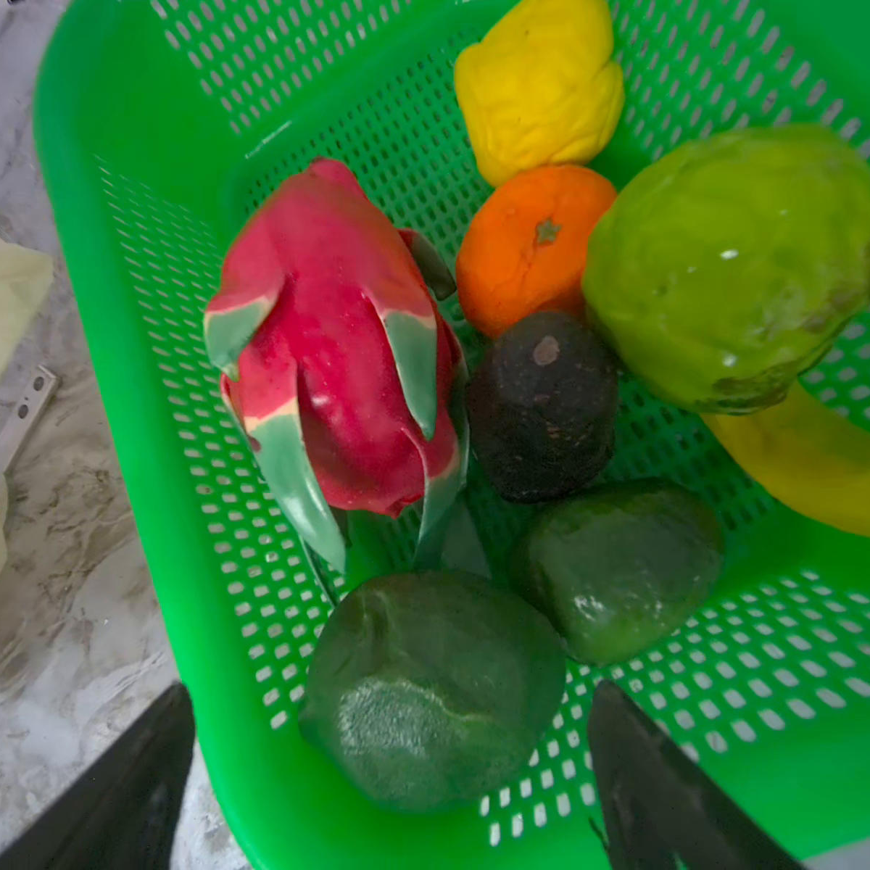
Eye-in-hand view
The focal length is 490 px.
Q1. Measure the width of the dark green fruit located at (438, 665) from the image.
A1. 7 cm

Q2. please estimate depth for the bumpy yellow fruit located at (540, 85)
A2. 19 cm

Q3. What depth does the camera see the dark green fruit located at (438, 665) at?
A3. 14 cm

